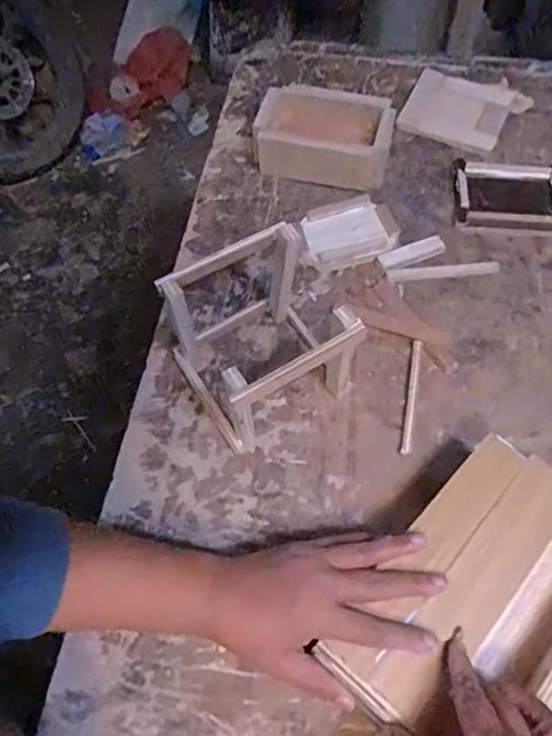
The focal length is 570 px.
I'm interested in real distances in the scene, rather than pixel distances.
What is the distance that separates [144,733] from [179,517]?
15.7 centimetres

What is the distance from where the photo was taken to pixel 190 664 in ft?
1.438

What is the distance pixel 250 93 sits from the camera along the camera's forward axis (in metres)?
0.738

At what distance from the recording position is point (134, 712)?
0.425m

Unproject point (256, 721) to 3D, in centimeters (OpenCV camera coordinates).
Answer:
(-1.4, 26.0, 42.1)

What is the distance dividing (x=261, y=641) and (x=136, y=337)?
0.299 meters

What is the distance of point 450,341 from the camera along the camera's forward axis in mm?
558

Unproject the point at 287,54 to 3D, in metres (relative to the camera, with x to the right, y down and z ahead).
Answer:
(0.016, -0.424, 0.774)

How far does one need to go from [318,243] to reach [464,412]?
0.231 m

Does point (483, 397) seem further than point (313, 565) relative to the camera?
Yes

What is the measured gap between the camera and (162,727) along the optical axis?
16.51 inches

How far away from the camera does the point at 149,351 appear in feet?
1.872

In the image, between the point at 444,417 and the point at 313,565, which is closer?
the point at 313,565

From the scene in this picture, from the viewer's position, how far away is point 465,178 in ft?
2.119

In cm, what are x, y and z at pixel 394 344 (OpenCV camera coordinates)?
(11.6, -2.3, 55.9)

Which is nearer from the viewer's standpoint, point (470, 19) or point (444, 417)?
point (444, 417)

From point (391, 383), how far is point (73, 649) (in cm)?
35.0

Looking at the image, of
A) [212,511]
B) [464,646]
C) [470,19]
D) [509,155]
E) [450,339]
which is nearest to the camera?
[464,646]

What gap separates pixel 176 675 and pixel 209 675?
25 millimetres

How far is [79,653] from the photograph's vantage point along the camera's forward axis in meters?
0.446

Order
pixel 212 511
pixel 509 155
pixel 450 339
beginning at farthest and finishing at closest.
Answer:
pixel 509 155 → pixel 450 339 → pixel 212 511

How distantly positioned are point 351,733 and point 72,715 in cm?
20.6

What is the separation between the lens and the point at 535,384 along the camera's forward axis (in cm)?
53.9
